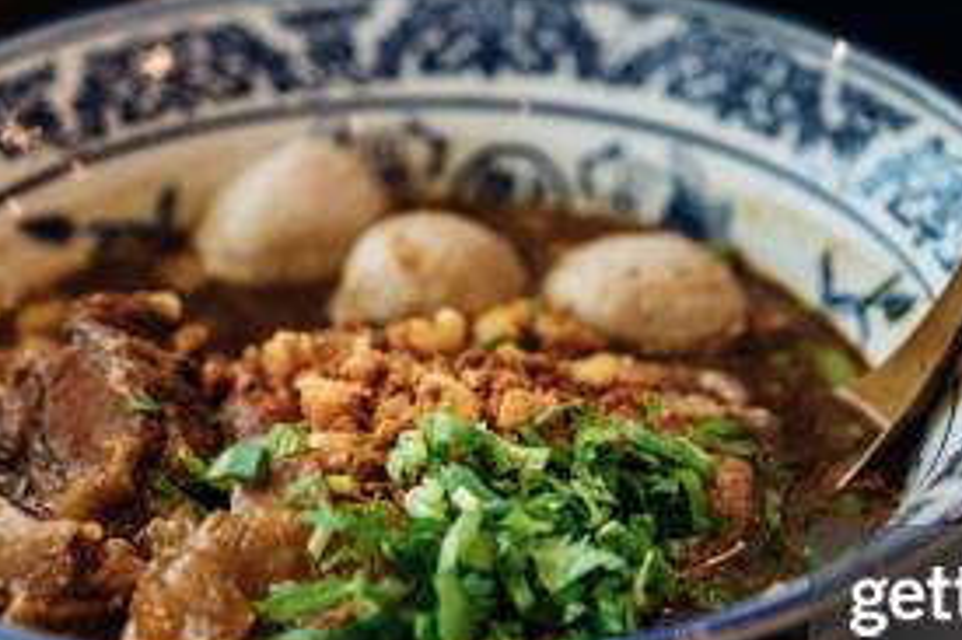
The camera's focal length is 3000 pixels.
Could you estimate how far the spot at pixel [879, 463] is from the camera? 435 mm
what is distance of the meat slice near [96, 407] to the camera 432 mm
The spot at pixel [928, 152] — depth? 461 mm
How far is the spot at pixel [830, 473] located from the meat slice near [96, 407]? 107 mm
Estimate depth: the spot at pixel [830, 473]. 439 mm
I'd like the distance from the camera to the spot at pixel [271, 299]. 487 mm
